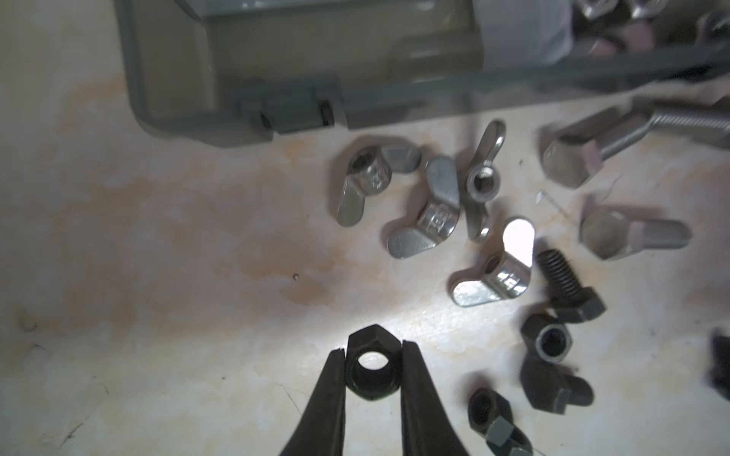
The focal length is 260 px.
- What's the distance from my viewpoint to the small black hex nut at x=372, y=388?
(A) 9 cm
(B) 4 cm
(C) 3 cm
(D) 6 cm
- (A) 9 cm
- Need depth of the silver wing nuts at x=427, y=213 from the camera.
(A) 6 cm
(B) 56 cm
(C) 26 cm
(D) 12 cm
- (D) 12 cm
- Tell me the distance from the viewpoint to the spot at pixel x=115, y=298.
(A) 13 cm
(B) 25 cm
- (A) 13 cm
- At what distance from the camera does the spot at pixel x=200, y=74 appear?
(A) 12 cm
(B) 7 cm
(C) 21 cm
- (A) 12 cm
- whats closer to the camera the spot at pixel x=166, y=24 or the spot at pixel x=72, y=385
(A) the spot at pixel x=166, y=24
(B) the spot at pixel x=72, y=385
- (A) the spot at pixel x=166, y=24
